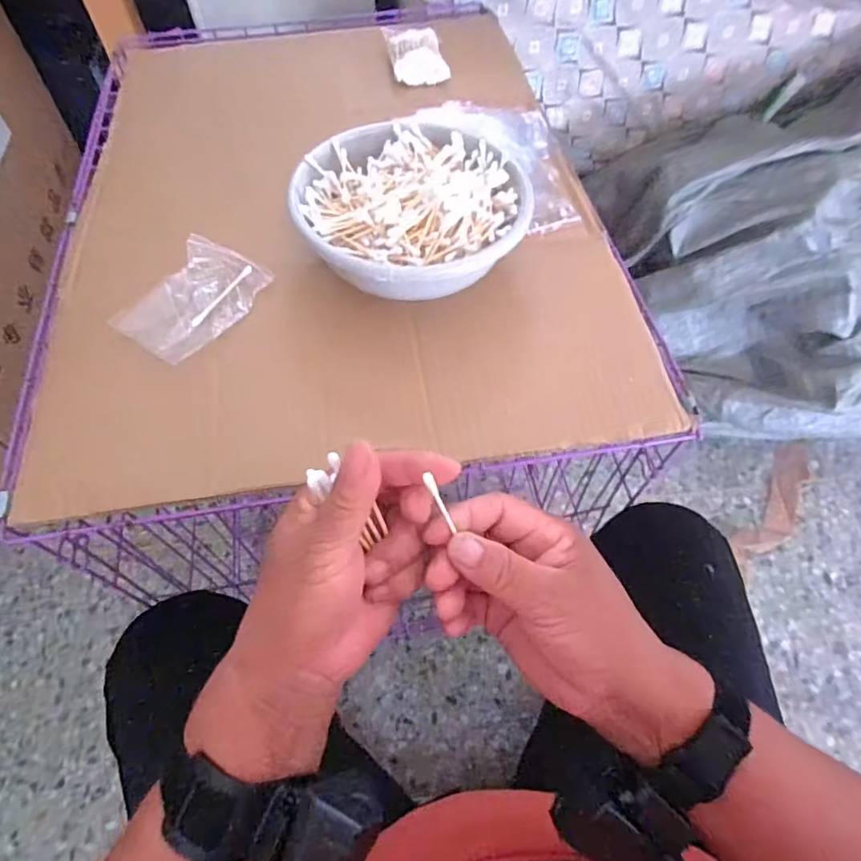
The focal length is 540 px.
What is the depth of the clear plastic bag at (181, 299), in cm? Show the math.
Edges: (239, 253), (148, 351)
True span ≈ 10.9 cm
Span in pixels = √((239 - 148)² + (351 - 253)²) = 134 px
Depth = focal length × true span / span in pixels = 540 × 10.9 / 134 = 43.9 cm
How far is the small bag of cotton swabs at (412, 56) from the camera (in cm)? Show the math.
Edges: (382, 28), (449, 78)
True span ≈ 10.0 cm
Span in pixels = √((449 - 382)² + (78 - 28)²) = 84 px
Depth = focal length × true span / span in pixels = 540 × 10.0 / 84 = 64.3 cm
